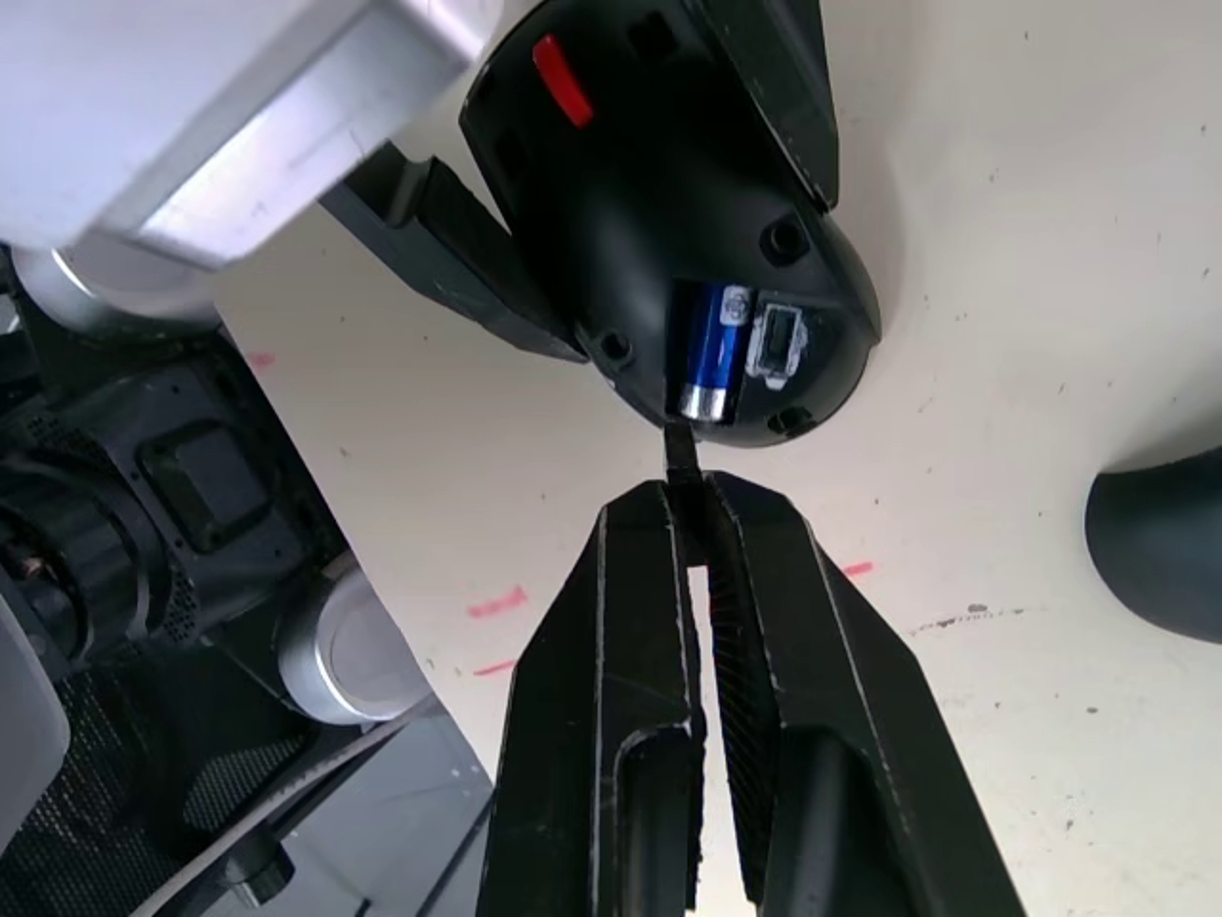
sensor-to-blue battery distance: 142 mm.
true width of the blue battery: 10 mm.
